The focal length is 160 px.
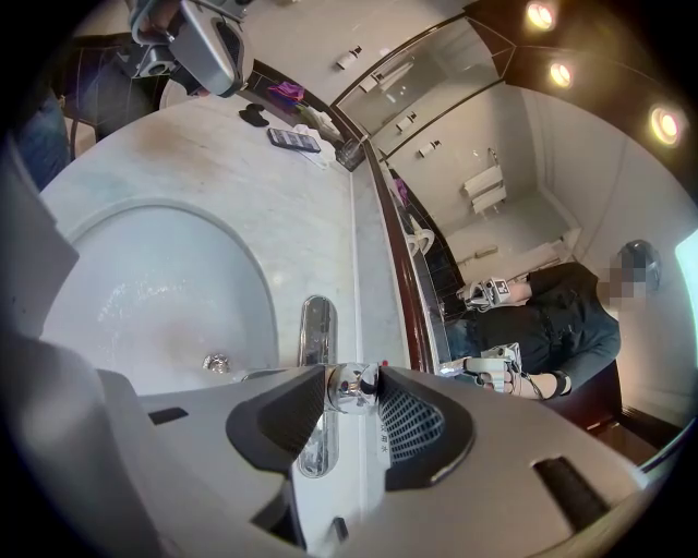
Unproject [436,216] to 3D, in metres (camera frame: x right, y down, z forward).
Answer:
(0.837, -0.632, 1.435)

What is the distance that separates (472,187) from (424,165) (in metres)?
0.46

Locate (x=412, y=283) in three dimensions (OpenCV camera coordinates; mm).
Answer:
(103, 5, 262)

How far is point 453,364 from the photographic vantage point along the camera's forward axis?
0.896 ft

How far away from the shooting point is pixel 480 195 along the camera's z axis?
111.7 cm

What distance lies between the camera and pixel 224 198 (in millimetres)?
213

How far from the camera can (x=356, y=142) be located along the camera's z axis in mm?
615

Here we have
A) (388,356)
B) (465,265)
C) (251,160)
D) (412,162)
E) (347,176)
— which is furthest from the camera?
(465,265)

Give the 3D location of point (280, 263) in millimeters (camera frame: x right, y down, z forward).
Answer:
(-113, -29, 253)

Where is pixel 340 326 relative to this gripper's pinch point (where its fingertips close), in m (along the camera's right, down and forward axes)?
(-0.011, 0.028, 0.179)

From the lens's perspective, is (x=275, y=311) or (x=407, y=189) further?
(x=407, y=189)

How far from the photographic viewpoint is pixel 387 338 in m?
0.26

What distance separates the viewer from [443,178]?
108.2cm

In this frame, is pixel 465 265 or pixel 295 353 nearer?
pixel 295 353

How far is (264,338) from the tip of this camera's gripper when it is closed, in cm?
14.5

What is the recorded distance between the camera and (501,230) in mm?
1205

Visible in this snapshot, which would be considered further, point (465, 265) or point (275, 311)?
point (465, 265)

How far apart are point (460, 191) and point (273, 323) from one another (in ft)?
5.34

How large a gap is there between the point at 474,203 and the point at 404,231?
56.57 inches

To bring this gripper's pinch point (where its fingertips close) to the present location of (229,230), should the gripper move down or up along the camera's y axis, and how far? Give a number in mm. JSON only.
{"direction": "up", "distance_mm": 130}

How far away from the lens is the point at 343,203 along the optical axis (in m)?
0.48

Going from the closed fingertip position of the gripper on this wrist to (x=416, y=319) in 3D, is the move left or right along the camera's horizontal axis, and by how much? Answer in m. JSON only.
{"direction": "right", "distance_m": 0.104}

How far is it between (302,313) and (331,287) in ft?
0.27

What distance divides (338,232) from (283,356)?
1.004ft

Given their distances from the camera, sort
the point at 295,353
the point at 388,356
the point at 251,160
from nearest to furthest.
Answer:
the point at 295,353
the point at 388,356
the point at 251,160

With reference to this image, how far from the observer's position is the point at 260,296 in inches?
8.71

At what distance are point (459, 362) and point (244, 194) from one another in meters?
0.52
